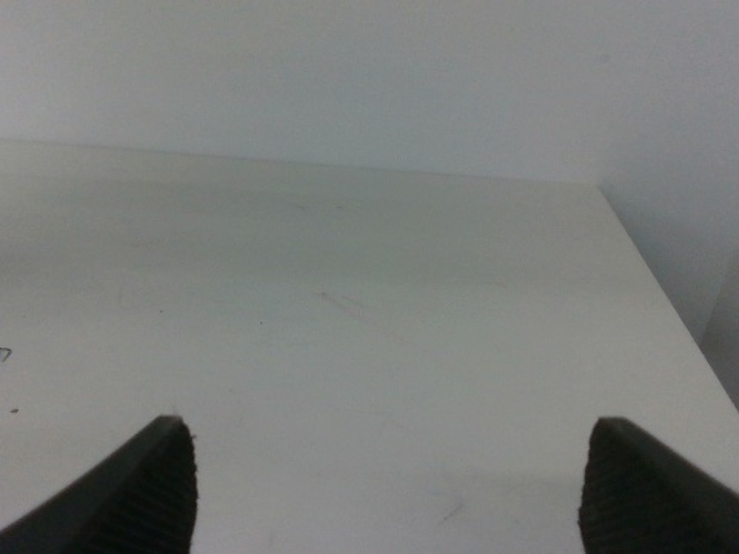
Distance between the surface at (462, 205) and the surface at (635, 194) please
[cm] Round it. Answer in a sentence. -> The 3D distance between the surface at (462, 205) and the surface at (635, 194) comes to 18 centimetres.
What's the depth of the surface at (56, 66) in this frame? [cm] Round it. Answer in a sentence. -> Seen from the camera, the surface at (56, 66) lies at a depth of 60 centimetres.
What's the camera depth reading for the surface at (253, 54)? [cm] Round it. Answer in a sentence. -> In camera coordinates, the surface at (253, 54) has a depth of 60 centimetres.
Which is nearer in depth, the surface at (635, 194) or the surface at (522, 467)? Answer in a sentence. -> Of the surface at (635, 194) and the surface at (522, 467), the shallower in depth is the surface at (522, 467).
the depth at the surface at (462, 205)? [cm] Round it. Answer in a sentence. -> The surface at (462, 205) appears at a camera distance of 59 centimetres.
